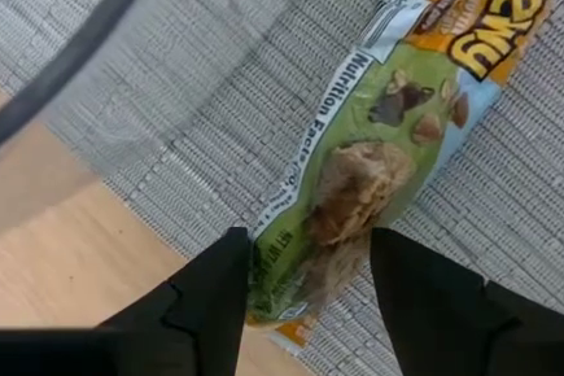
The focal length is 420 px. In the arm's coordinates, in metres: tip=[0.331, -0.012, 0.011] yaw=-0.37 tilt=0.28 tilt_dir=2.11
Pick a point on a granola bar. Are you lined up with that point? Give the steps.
Granola bar: at (372, 157)
Going straight down, the gripper lands at: (312, 242)
Offset right in the image: about 0.014 m
Offset up in the image: about 0.024 m
Image right, in the arm's axes = (cos(yaw), sin(yaw)) = (cos(-0.37), sin(-0.37)) = (0.932, -0.362)
Image up, in the arm's axes = (-sin(yaw), cos(yaw)) = (0.362, 0.932)
Move = offset right * image right + offset up * image up = 0.014 * (0.932, -0.362) + 0.024 * (0.362, 0.932) = (0.022, 0.017) m
New position = tip + move = (0.331, -0.012) + (0.022, 0.017) = (0.353, 0.005) m
Length of the move = sqrt(0.022^2 + 0.017^2) = 0.028 m
Lined up (within 0.02 m)? 0.028 >= 0.02, so no
